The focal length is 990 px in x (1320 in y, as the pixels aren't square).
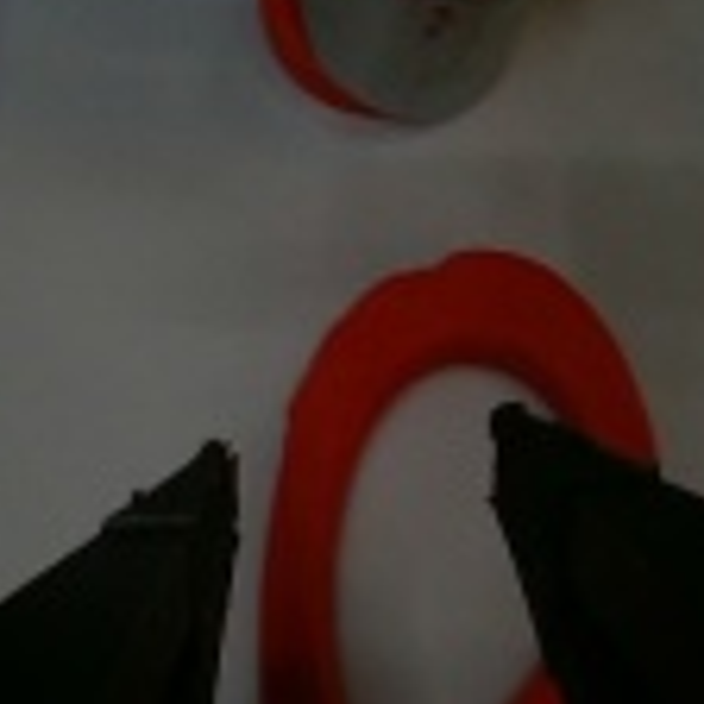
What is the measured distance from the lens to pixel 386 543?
0.18 metres

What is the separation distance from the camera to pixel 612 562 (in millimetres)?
104

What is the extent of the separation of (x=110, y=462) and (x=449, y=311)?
0.07 m

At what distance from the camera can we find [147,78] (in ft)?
0.68

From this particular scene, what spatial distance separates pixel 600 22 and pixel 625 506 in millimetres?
129

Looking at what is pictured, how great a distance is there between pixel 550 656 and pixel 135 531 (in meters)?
0.06

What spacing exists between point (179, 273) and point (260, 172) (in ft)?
0.08

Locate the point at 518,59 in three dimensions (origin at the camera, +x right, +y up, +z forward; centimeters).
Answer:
(3.6, 4.8, 21.2)

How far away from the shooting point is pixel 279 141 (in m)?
0.20

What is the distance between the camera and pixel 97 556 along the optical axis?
0.11 metres

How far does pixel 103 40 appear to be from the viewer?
0.21m

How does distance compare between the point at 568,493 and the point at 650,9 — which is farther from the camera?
the point at 650,9

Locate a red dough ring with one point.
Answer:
(455, 650)

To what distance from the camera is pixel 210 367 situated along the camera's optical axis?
0.613 feet

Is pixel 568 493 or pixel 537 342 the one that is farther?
pixel 537 342

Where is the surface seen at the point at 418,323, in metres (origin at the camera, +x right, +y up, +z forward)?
(0.012, 0.004, 0.187)

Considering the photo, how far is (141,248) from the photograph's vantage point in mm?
195
